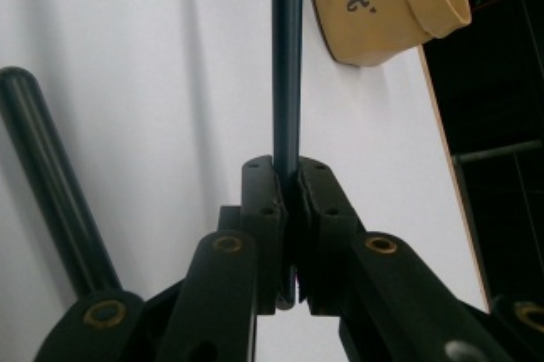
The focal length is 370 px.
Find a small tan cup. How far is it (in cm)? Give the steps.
Location: (383, 10)
Endpoints: (319, 19), (470, 19)
Size in pixels = 470 − 319 = 151 px
Actual size ≈ 9.6 cm
Distance = focal length × actual size / size in pixels = 370 × 9.6 / 151 = 23.5 cm
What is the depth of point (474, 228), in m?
1.55
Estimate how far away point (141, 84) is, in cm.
14.1
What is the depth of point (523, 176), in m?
1.41
